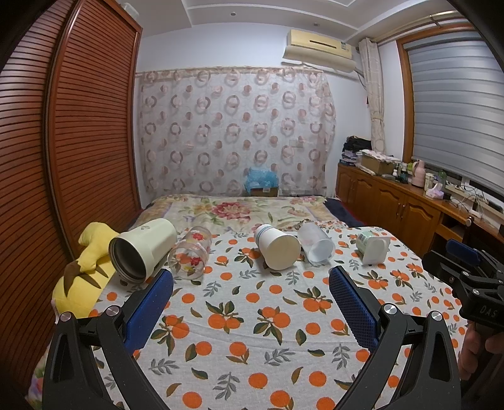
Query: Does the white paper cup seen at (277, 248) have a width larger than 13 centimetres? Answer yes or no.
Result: No
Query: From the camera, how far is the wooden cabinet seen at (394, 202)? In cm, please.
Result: 132.6 centimetres
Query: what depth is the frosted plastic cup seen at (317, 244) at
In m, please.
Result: 0.346 metres
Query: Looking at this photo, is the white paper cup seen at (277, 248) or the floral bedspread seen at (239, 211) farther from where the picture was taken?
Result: The floral bedspread
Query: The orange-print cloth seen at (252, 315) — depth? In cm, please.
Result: 24.9 centimetres
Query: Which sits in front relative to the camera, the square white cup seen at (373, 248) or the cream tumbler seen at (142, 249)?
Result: The cream tumbler
